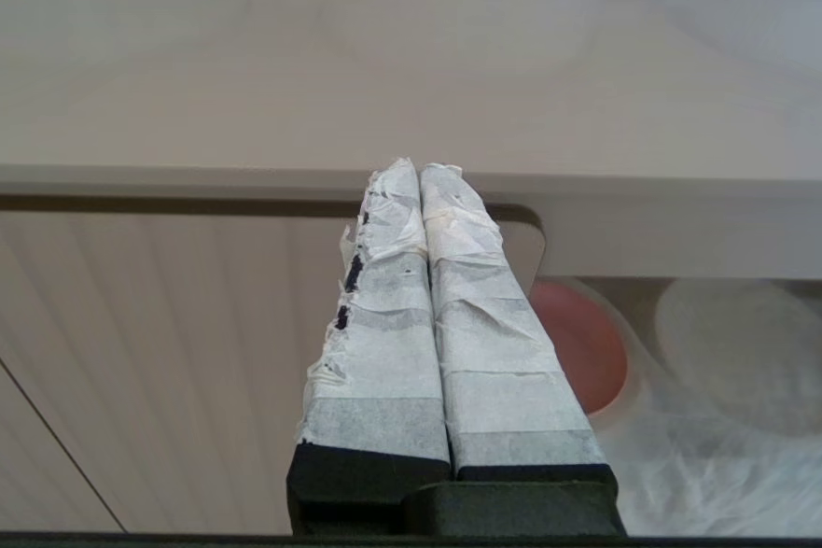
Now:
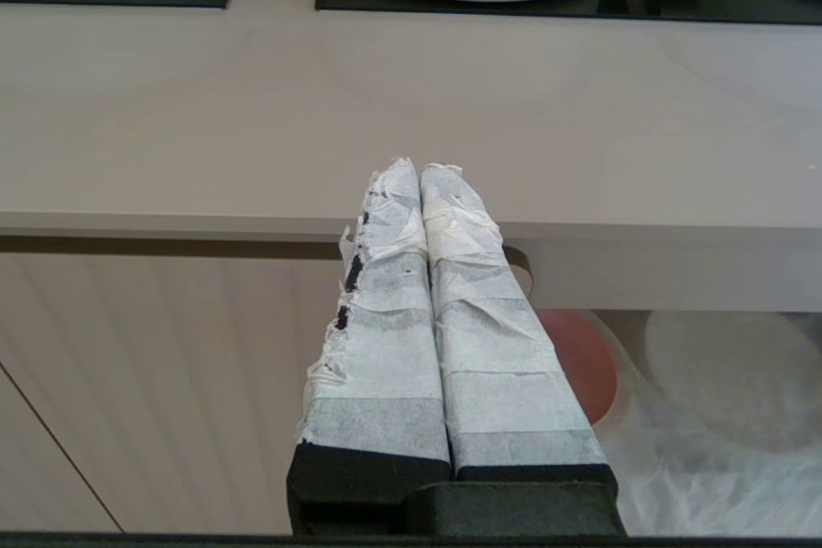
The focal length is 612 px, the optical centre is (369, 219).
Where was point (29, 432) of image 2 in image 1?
[15, 412]
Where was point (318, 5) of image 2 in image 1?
out of view
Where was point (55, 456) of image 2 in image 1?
[43, 438]
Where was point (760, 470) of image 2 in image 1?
[776, 456]
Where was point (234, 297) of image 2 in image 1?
[228, 261]
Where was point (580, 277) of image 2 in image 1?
[596, 239]
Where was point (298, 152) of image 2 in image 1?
[295, 106]
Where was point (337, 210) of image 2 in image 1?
[337, 163]
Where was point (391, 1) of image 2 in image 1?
out of view
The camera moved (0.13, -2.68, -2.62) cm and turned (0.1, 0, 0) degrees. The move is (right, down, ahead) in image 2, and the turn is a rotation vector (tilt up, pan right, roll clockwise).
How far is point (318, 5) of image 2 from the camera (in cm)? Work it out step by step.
In image 1: out of view, so can't triangulate
Depth ≈ 58.7 cm
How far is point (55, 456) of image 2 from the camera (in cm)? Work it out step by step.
In image 1: (43, 438)
Lens distortion: small
With the camera's turn undone = (43, 438) rotated by (-0.1, 0, 0) degrees = (43, 439)
Disparity in y = 439 - 456 = -17 px
Pixels from centre = 439 - 219 = 220 px
Depth = (focal length × move down - pixels from centre × move ahead) / disparity = (612 × (-2.68) - 220 × (-2.62)) / (-17) = (-1640.16 - (-576.4)) / (-17) = -1063.76 / (-17) = 62.6 cm
